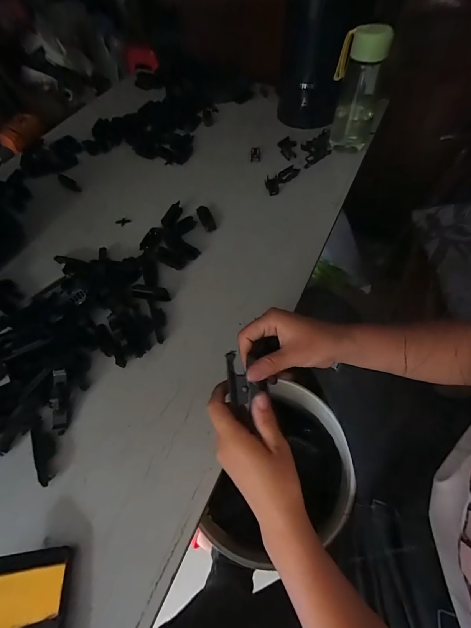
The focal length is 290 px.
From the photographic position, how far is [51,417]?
0.371 metres

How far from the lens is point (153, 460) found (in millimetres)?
346

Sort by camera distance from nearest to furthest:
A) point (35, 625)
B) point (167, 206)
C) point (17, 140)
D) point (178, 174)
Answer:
point (35, 625)
point (167, 206)
point (178, 174)
point (17, 140)

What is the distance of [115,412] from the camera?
373 mm

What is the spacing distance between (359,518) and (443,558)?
0.510 feet

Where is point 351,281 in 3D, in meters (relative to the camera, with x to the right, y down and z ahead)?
(0.432, -0.119, 1.089)

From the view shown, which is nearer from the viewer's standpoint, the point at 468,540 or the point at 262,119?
the point at 468,540

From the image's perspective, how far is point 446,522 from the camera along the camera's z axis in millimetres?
297

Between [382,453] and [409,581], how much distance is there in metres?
0.134

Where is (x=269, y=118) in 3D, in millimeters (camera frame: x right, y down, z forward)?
(83, -473, 707)

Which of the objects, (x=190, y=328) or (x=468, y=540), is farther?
(x=190, y=328)

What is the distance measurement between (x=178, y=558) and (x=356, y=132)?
783 mm

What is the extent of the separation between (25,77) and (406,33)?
2066 mm

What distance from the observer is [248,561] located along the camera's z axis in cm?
44.8

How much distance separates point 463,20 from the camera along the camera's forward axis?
24.06 inches

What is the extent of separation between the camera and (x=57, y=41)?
173.9cm

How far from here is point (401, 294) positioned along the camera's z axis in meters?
1.056

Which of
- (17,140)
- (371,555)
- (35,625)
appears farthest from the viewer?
(17,140)

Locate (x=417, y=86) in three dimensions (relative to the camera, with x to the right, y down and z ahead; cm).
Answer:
(47.3, -59.3, 76.2)

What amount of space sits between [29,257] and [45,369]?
256 mm

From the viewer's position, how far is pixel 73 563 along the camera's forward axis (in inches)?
11.67

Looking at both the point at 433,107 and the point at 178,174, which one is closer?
the point at 178,174

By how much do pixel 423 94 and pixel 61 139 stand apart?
960 millimetres
